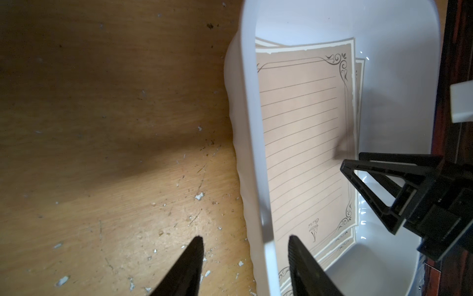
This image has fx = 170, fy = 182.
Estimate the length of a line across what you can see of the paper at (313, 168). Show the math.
Physical size ≈ 24.9 cm
Opposite edges: (304, 46), (320, 251)
Size in the image = √((320 − 304)² + (251 − 46)²) = 206 px
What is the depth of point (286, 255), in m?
0.204
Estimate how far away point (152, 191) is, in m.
0.130
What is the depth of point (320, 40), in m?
0.178
